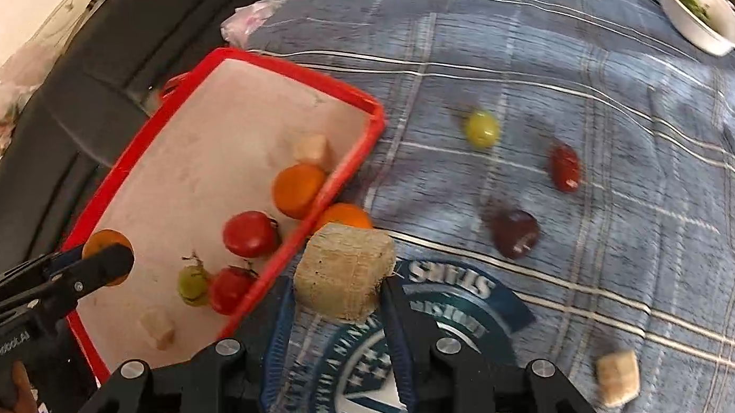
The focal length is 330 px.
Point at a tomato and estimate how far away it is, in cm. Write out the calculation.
Location: (251, 235)
Edges: (248, 211), (252, 257)
Span in the image = sqrt((252 - 248)**2 + (257 - 211)**2) = 46 px
Actual span ~ 3.0 cm
Distance = focal length * actual span / span in the image = 330 * 3.0 / 46 = 21.5 cm
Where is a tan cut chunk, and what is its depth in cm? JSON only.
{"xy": [345, 261], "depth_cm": 10.6}
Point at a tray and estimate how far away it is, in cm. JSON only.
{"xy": [204, 161], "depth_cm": 26.7}
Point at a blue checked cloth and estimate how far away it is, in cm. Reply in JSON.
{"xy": [585, 64], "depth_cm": 19.3}
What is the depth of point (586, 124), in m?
0.176
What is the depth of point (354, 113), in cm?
24.0
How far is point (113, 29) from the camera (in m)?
0.676
